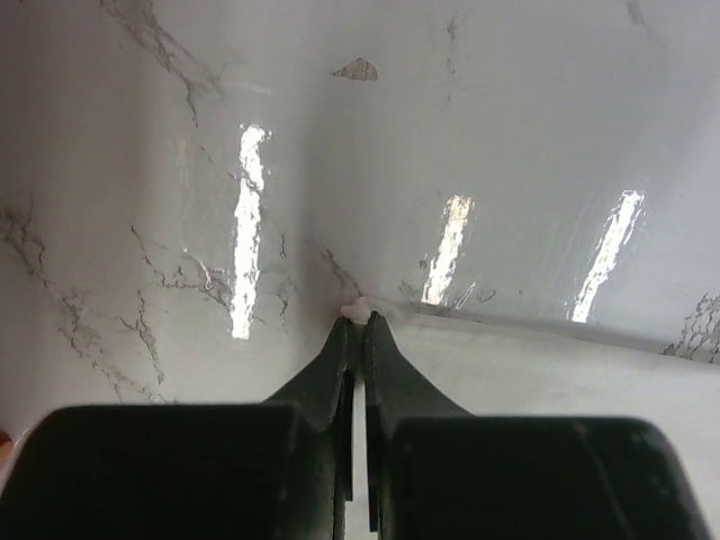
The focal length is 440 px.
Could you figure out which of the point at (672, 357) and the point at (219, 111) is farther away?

When the point at (672, 357) and the point at (219, 111) are compared by camera distance, the farther is the point at (672, 357).

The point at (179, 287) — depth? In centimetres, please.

From where the picture was taken, the point at (179, 287) is about 14.4 cm away.

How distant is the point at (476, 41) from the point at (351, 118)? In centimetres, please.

The distance separating the point at (351, 118) and the point at (476, 41) is roughly 3.9 cm.

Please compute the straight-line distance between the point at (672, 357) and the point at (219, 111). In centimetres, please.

From the point at (672, 357) to the point at (219, 111) it is 18.3 cm.

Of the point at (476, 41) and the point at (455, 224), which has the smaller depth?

Of the point at (476, 41) and the point at (455, 224), nearest the camera position is the point at (476, 41).

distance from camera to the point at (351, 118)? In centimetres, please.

The point at (351, 118) has a depth from the camera of 12.5 cm.

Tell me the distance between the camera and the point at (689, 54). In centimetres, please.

The z-distance from the camera to the point at (689, 54) is 12.2 cm.

